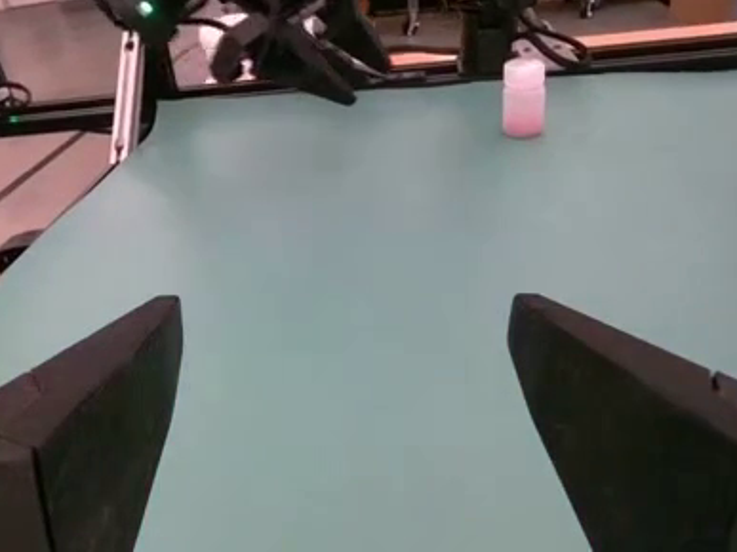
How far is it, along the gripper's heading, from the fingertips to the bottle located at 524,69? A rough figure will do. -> 0.41 m
